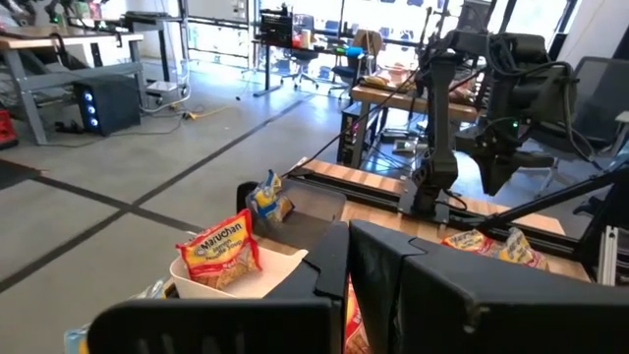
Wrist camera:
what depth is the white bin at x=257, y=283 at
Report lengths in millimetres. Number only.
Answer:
567
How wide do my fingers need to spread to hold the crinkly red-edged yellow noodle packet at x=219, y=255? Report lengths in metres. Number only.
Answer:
0.119
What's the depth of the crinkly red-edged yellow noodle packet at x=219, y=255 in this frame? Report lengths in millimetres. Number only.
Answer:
524
